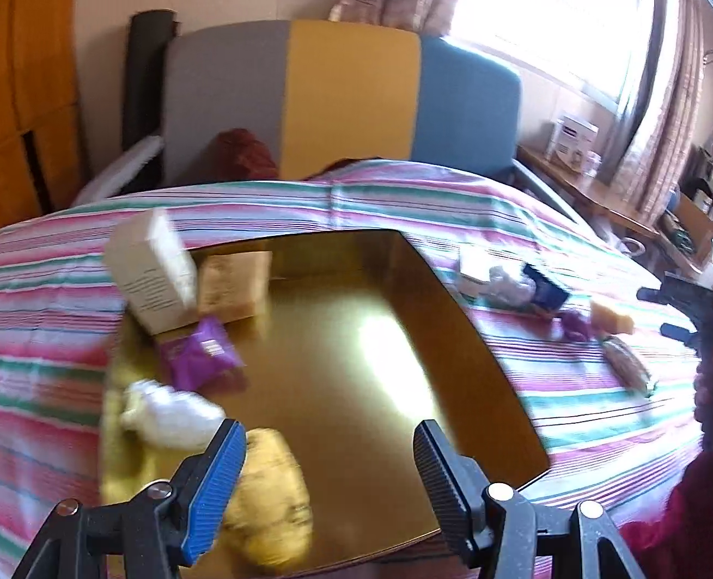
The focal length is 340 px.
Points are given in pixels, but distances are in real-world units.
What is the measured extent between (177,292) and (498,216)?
1.577 ft

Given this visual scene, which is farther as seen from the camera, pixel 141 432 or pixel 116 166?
pixel 116 166

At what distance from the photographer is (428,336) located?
30.8 centimetres

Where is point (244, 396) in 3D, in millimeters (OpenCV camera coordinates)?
(-85, 80, 236)

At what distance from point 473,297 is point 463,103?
81.3cm

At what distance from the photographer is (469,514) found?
0.063 metres

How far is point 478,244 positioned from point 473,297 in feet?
0.465

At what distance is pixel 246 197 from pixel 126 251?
289mm

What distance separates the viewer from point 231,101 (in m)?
0.810

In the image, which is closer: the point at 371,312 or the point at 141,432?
the point at 141,432

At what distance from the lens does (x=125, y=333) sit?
0.215m

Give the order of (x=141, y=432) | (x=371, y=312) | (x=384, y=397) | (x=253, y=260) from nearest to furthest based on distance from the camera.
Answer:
(x=141, y=432), (x=384, y=397), (x=253, y=260), (x=371, y=312)

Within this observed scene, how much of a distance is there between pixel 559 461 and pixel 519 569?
0.253 m

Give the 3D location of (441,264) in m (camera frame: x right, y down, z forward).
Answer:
(0.108, -0.033, 0.416)

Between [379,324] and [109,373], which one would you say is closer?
[109,373]

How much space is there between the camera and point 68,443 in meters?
0.171

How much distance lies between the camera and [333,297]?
13.08 inches

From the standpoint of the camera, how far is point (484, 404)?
237mm

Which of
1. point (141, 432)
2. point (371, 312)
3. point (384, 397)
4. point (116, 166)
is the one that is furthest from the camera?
point (116, 166)

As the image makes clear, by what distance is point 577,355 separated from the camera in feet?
1.108

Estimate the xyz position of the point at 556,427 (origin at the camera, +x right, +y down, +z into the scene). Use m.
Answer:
(0.193, 0.121, 0.255)

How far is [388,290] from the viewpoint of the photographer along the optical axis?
1.154 feet

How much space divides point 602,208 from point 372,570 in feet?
3.832
